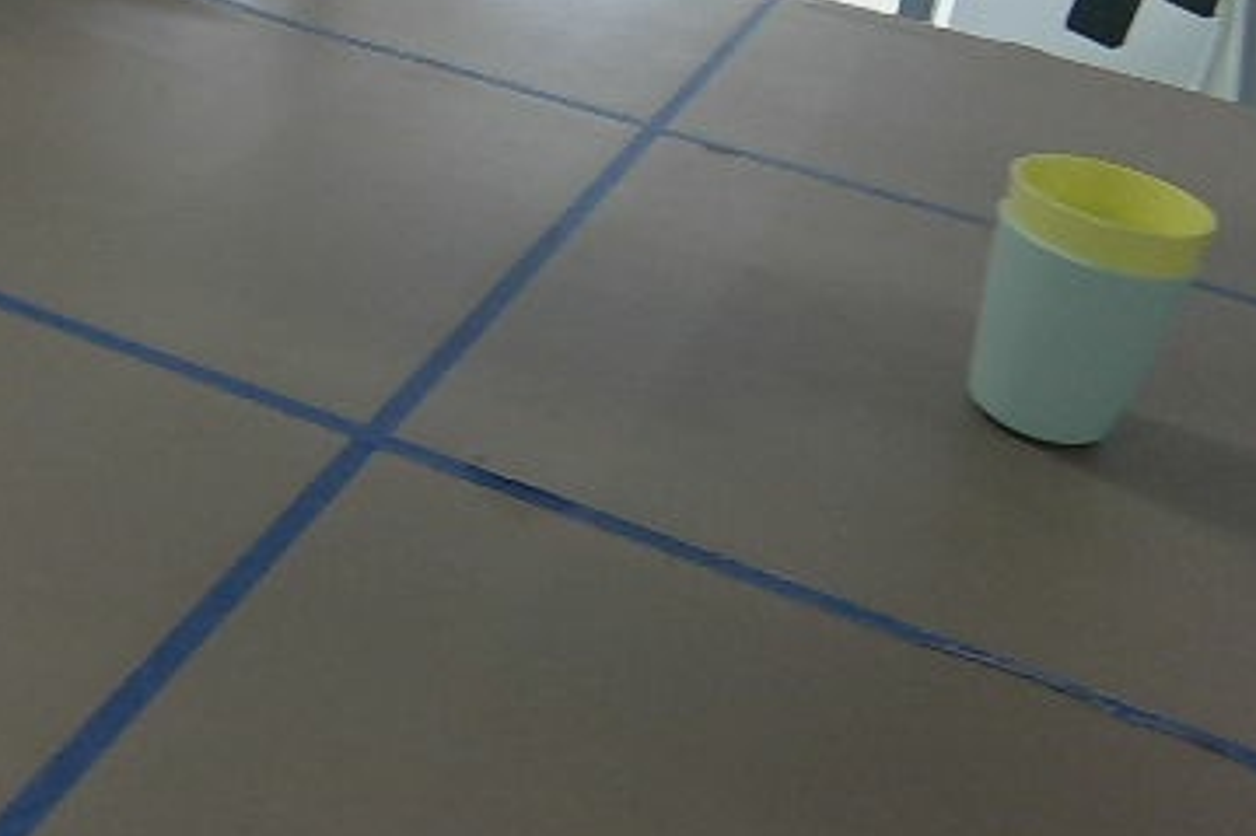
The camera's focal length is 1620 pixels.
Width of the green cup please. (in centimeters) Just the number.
7.1
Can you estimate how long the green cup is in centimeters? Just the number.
11.7
